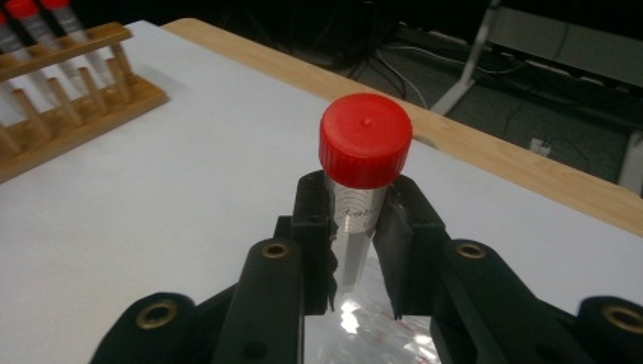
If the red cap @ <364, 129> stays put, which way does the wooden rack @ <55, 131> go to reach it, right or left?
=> right
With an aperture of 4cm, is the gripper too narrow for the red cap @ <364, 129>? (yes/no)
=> no
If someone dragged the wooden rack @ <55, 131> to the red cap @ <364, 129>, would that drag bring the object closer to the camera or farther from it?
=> closer
